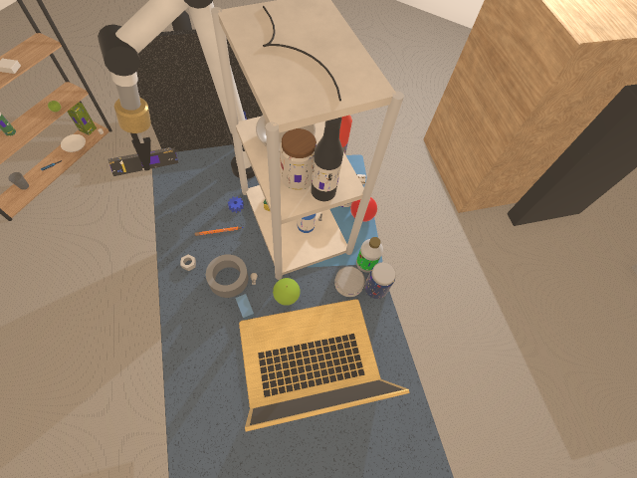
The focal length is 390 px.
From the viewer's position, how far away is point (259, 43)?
71.0 centimetres

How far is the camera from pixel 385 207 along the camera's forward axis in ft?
7.982

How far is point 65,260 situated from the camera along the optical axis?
6.941 ft

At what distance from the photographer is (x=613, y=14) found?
1.543m

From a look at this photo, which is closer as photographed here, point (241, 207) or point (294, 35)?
point (294, 35)

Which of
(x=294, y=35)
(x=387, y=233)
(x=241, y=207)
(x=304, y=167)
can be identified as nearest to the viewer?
(x=294, y=35)

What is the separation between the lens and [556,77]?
61.40 inches

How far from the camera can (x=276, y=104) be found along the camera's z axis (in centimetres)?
63.9

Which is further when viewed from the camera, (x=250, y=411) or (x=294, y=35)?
(x=250, y=411)

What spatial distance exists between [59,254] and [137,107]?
5.265 ft

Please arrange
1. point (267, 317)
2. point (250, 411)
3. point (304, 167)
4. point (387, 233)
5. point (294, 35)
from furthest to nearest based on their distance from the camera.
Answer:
point (387, 233) → point (267, 317) → point (250, 411) → point (304, 167) → point (294, 35)

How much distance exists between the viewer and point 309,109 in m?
0.639

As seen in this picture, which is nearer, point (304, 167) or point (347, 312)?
point (304, 167)

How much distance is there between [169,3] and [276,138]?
0.399 meters

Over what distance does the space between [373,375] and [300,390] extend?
0.195 meters

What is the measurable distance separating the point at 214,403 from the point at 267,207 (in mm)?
569

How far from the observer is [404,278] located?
7.252 ft

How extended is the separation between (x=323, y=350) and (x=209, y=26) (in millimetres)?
816

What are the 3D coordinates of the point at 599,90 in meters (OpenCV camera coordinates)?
(1.225, -0.649, 1.698)

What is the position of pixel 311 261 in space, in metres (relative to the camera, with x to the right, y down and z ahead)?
(-0.022, 0.066, 1.152)

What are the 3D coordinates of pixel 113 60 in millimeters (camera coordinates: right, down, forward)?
(-415, -362, 791)

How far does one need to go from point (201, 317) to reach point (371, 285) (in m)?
0.475

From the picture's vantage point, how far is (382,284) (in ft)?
3.395
